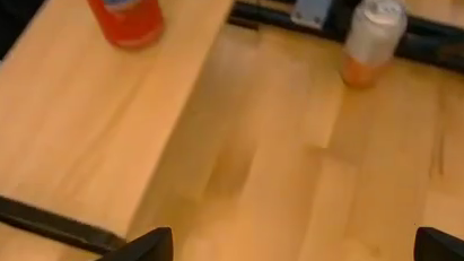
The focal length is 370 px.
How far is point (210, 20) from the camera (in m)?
0.40
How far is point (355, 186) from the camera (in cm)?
48.4
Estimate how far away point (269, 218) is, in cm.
46.5
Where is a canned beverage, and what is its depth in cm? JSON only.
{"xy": [377, 29], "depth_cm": 44.5}
